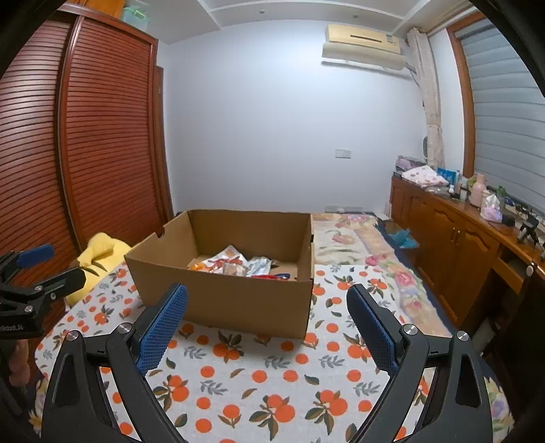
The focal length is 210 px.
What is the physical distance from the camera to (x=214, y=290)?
0.269 meters

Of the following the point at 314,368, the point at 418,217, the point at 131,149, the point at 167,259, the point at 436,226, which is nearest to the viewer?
the point at 314,368

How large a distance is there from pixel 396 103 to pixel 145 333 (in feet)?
8.190

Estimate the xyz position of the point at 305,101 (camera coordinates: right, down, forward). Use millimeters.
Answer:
(375, -1223, 1785)

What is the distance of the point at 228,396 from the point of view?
0.199 meters

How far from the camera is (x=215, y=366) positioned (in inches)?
9.58

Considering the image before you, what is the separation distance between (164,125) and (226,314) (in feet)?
7.910

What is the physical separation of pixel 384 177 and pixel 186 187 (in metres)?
2.220

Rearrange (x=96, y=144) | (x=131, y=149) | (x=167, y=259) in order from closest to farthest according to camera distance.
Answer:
(x=167, y=259) < (x=96, y=144) < (x=131, y=149)

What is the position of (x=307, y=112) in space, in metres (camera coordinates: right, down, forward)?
(0.395, -1.116, 1.828)

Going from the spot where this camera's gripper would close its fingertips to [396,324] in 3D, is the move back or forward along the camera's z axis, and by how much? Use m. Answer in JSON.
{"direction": "back", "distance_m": 0.059}

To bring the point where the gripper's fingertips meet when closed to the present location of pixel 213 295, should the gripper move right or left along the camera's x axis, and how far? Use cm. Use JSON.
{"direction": "left", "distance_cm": 7.6}

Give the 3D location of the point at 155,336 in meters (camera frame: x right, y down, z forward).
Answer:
(-0.047, 0.047, 0.071)

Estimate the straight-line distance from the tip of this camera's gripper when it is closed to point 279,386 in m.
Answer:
0.192

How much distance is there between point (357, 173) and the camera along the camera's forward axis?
2.004 metres

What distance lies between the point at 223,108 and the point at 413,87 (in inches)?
82.90

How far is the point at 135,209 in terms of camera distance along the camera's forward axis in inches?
41.17

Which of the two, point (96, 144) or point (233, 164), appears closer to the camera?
point (96, 144)

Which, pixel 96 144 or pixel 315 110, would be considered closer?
pixel 96 144

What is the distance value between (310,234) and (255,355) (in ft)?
0.727

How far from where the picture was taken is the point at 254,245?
494 millimetres

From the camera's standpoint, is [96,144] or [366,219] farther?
[366,219]

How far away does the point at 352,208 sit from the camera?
7.112 feet

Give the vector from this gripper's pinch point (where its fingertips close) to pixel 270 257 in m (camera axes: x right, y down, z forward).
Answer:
(0.008, 0.038, 0.368)

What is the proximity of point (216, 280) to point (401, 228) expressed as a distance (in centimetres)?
206.9

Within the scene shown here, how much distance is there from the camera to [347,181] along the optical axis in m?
2.059

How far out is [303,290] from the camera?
243mm
